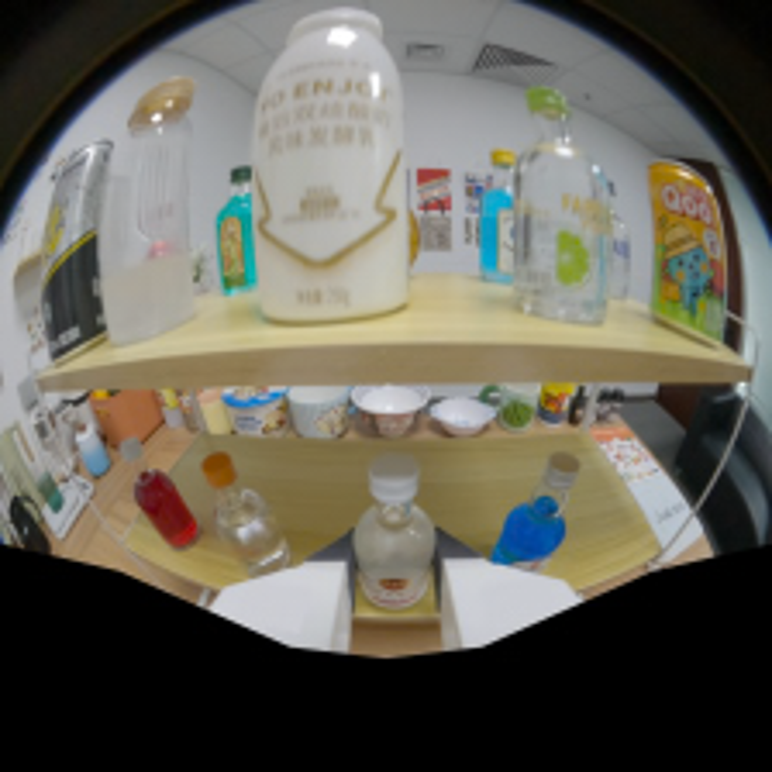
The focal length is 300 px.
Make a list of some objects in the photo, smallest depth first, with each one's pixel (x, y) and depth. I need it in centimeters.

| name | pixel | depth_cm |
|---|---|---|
| clear bottle with green cap | [563, 208] | 6.9 |
| blue liquid bottle | [532, 532] | 13.5 |
| clear bottle with orange cap | [242, 518] | 14.4 |
| blue liquid bottle | [498, 201] | 15.1 |
| red liquid bottle | [156, 494] | 15.5 |
| blue liquid bottle | [236, 246] | 17.0 |
| white bowl | [391, 411] | 50.6 |
| white and blue cup | [315, 411] | 53.1 |
| white and blue cup | [263, 411] | 53.2 |
| white bowl | [463, 415] | 60.4 |

